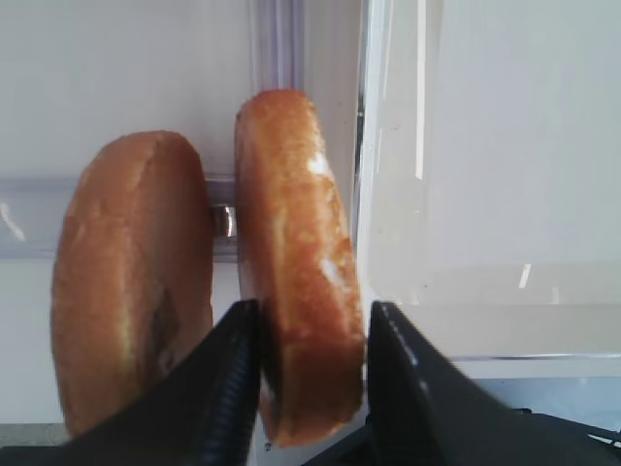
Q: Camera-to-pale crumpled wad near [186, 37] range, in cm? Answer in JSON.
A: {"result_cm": null}
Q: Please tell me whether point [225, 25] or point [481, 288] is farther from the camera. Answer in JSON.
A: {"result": "point [481, 288]"}
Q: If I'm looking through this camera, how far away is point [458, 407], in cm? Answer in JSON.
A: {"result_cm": 7.2}
